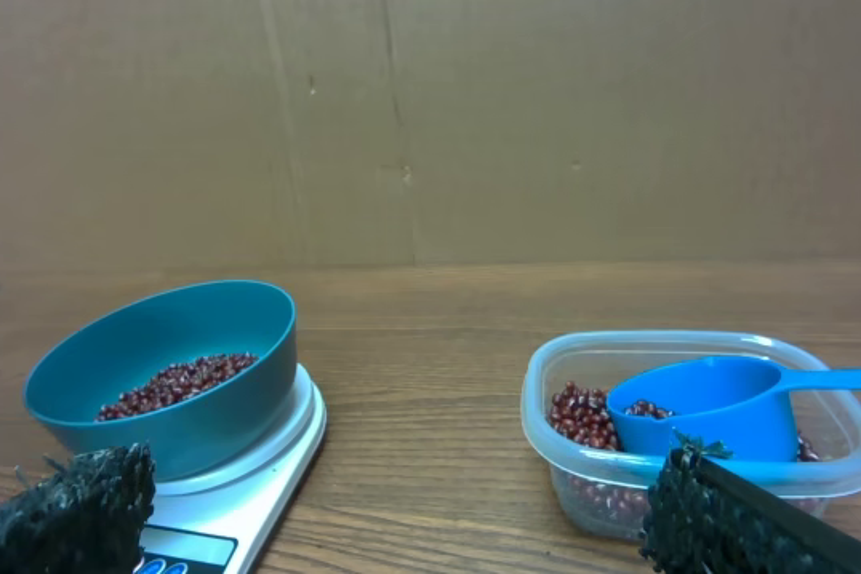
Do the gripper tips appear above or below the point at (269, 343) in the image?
Below
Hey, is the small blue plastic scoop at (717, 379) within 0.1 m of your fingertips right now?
Nope
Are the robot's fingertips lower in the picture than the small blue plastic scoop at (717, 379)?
Yep
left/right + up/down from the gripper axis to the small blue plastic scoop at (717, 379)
0.180 m right, 0.106 m down
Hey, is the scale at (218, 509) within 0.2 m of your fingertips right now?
Nope
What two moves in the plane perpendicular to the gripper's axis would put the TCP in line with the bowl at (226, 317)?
0.148 m left, 0.125 m down
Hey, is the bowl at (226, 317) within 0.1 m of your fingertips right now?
Nope
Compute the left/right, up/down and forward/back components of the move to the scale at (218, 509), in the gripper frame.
0.114 m left, 0.179 m down, 0.151 m forward
